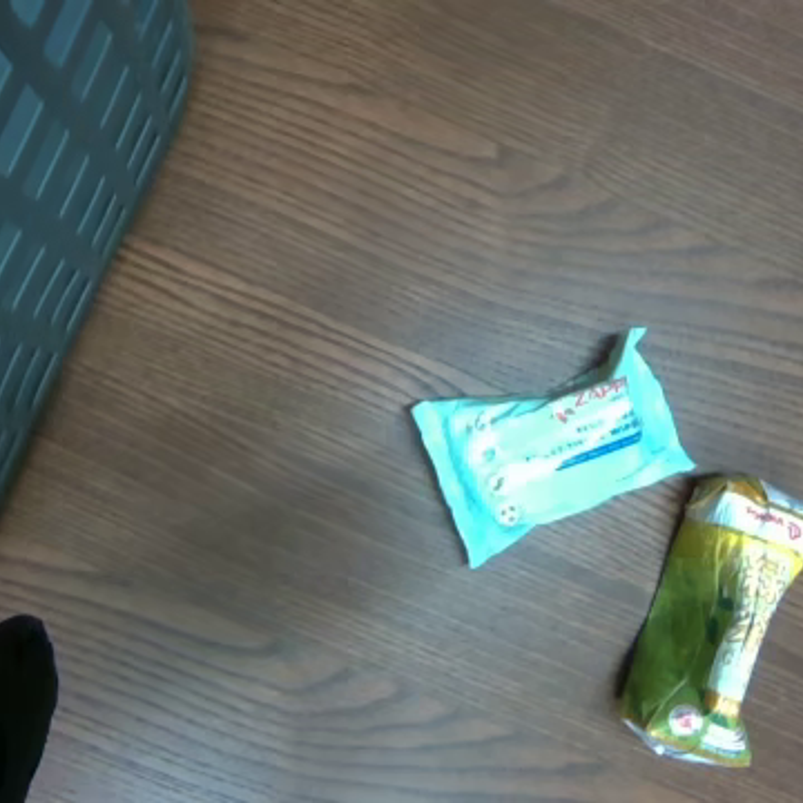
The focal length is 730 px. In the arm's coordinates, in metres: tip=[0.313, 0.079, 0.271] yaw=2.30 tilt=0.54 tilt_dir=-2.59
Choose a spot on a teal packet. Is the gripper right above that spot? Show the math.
Teal packet: pixel (536, 458)
Where the gripper would land: (363, 511)
Offset right in the picture ≈ 0.082 m
Offset up in the picture ≈ 0.027 m
Picture right, in the arm's axes = (cos(yaw), sin(yaw)) = (cos(2.30), sin(2.30)) = (-0.666, 0.746)
Picture up, in the arm's axes = (-sin(yaw), cos(yaw)) = (-0.746, -0.666)
Move = offset right × picture right + offset up × picture up = 0.082 × (-0.666, 0.746) + 0.027 × (-0.746, -0.666) = (-0.075, 0.043) m
New position = tip + move = (0.313, 0.079) + (-0.075, 0.043) = (0.238, 0.122) m
Length of the move = √((-0.075)² + 0.043²) = 0.086 m
Lined up (within 0.02 m)? 0.086 ≥ 0.02, so no
